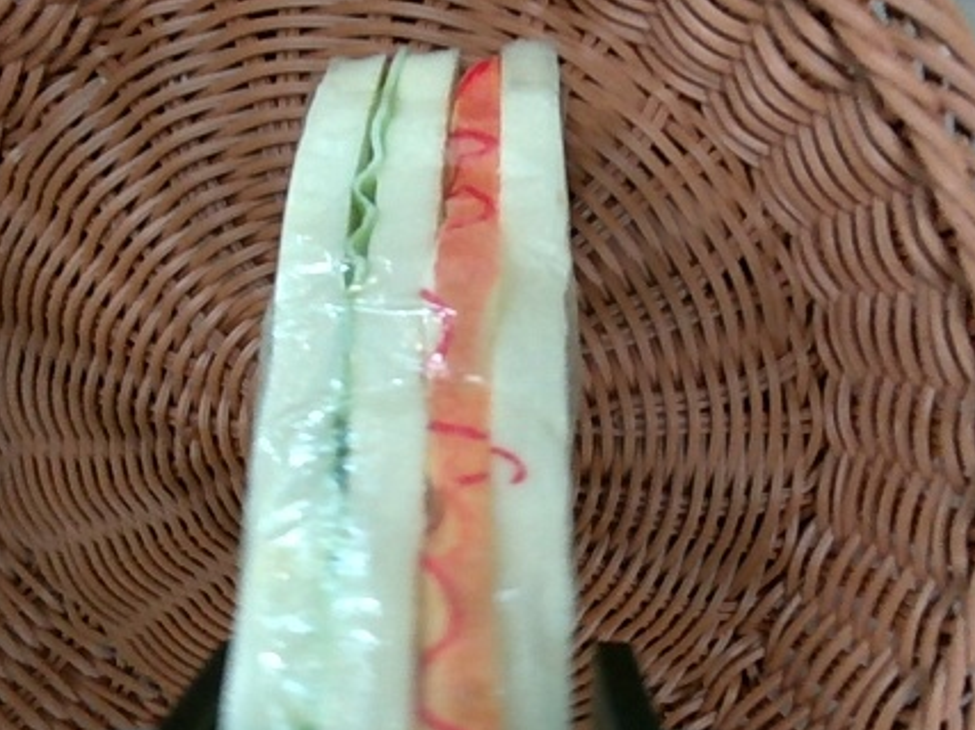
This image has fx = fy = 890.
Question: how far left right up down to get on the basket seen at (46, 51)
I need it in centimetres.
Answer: left 8.9 centimetres, up 12.2 centimetres

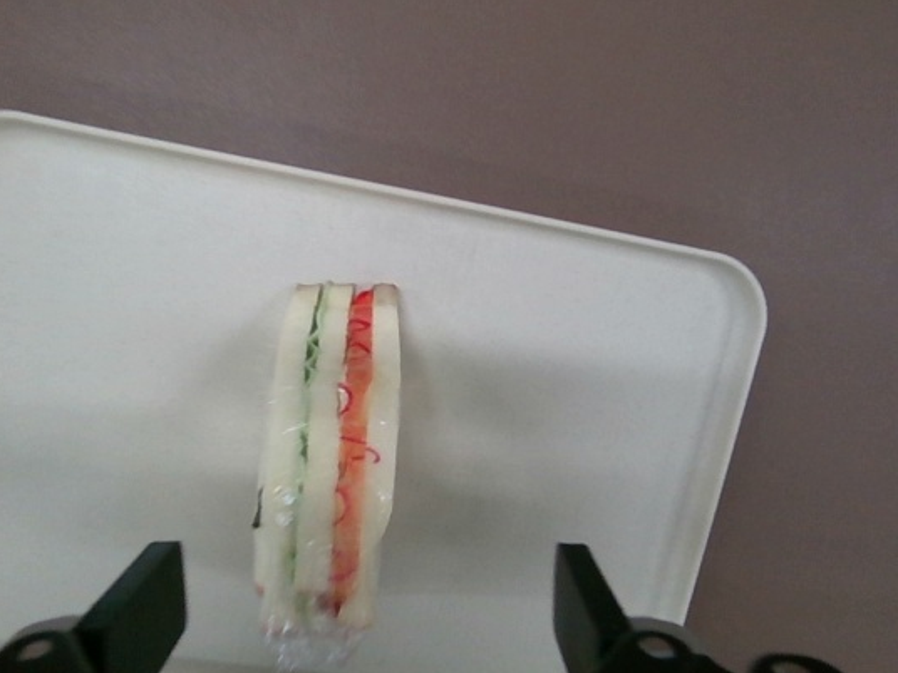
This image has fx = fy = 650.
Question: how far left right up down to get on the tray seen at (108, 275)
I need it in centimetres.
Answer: left 12.9 centimetres, up 6.2 centimetres

